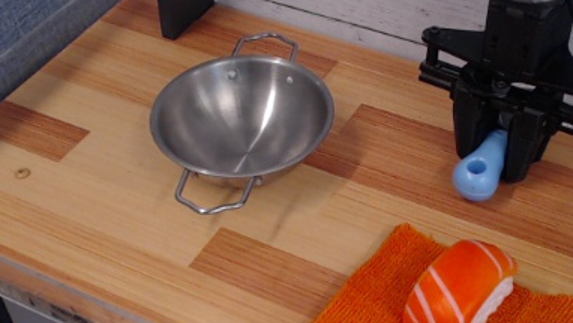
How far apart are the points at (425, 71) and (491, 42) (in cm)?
5.2
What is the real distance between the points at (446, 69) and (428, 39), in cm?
2.0
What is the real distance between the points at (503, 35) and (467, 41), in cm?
3.3
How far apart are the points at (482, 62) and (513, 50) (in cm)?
2.0
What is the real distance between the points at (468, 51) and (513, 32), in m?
0.03
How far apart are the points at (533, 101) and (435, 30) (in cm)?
6.3
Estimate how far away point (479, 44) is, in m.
0.46
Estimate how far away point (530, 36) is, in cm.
42.7
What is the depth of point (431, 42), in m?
0.47
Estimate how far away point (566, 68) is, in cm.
44.8
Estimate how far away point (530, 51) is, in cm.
43.2
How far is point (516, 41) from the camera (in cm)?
43.3
